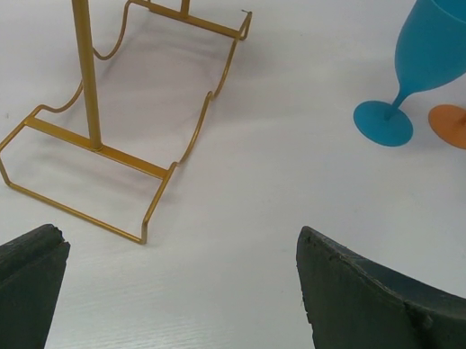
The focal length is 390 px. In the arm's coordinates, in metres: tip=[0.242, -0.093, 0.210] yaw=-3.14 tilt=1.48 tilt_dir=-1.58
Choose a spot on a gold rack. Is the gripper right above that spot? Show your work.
Gold rack: at (89, 142)
Going straight down, the gripper lands at: (164, 347)
Gap right in the picture: about -0.081 m
Gap up in the picture: about 0.168 m
Picture right, in the arm's axes = (cos(yaw), sin(yaw)) = (cos(-3.14), sin(-3.14)) = (-1.000, -0.002)
Picture up, in the arm's axes = (-sin(yaw), cos(yaw)) = (0.002, -1.000)
Move = gap right * picture right + gap up * picture up = -0.081 * (-1.000, -0.002) + 0.168 * (0.002, -1.000) = (0.081, -0.168) m
New position = tip + move = (0.242, -0.093) + (0.081, -0.168) = (0.323, -0.261) m
Length of the move = sqrt(0.081^2 + (-0.168)^2) = 0.187 m
Lined up (within 0.02 m)? 0.187 >= 0.02, so no
